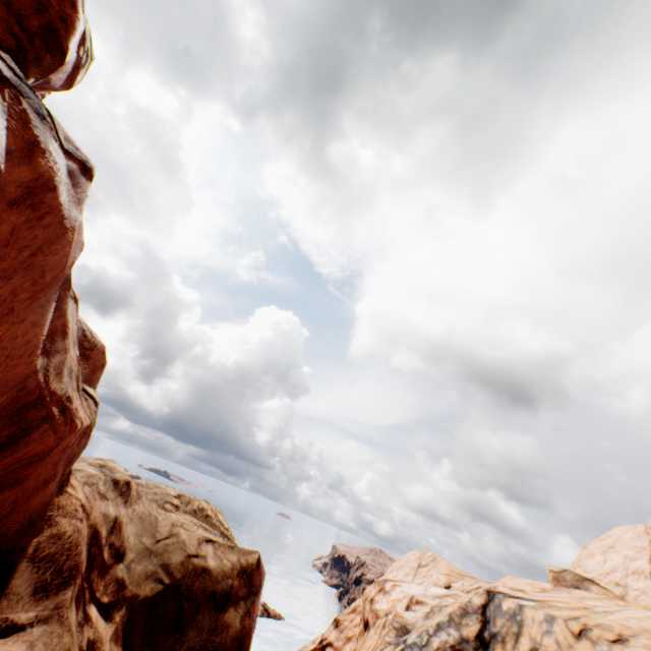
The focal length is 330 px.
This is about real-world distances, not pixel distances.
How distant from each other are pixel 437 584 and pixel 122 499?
5724cm

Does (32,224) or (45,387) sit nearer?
(32,224)

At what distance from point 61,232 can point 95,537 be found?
711 cm

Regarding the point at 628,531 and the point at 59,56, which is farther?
the point at 628,531

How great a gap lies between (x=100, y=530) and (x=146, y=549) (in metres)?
1.88

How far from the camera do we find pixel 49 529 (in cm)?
569

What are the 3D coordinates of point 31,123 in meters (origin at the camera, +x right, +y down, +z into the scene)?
(-3.11, -2.13, 3.44)

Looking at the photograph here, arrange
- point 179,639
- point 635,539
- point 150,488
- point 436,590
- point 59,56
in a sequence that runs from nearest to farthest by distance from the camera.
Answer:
point 59,56 < point 179,639 < point 150,488 < point 436,590 < point 635,539

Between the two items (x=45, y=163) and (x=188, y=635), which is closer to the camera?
(x=45, y=163)

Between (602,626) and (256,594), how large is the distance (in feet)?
57.5

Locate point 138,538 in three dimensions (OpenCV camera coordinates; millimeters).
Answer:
(-5286, 6035, 9219)

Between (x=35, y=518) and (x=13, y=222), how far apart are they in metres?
5.35

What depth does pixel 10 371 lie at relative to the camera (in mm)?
4348

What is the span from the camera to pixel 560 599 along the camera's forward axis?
747 inches

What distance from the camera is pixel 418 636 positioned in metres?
20.7

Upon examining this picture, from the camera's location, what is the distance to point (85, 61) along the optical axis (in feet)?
19.8

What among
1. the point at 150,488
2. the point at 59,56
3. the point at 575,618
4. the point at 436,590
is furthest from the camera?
the point at 436,590

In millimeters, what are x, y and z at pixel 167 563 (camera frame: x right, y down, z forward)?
(-4248, 6379, 8742)

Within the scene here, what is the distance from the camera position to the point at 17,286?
378 centimetres

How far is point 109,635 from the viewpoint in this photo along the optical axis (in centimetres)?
652

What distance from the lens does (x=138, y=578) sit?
8055 mm

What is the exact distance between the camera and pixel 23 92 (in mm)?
3510

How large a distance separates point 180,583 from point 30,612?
4.56 meters
